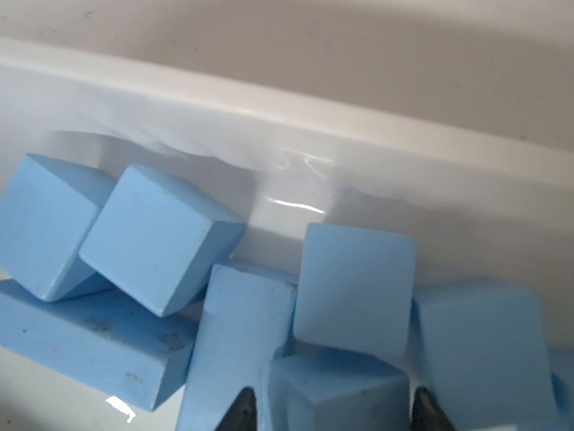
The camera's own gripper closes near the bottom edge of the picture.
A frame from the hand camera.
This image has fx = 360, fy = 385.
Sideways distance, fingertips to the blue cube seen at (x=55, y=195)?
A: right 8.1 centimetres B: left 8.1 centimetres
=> B: left 8.1 centimetres
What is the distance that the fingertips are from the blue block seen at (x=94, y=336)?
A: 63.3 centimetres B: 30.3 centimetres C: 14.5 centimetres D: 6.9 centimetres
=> D: 6.9 centimetres
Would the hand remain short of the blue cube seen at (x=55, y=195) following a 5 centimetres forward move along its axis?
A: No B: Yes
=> A: No
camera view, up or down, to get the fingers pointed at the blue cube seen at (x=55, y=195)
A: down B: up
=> B: up
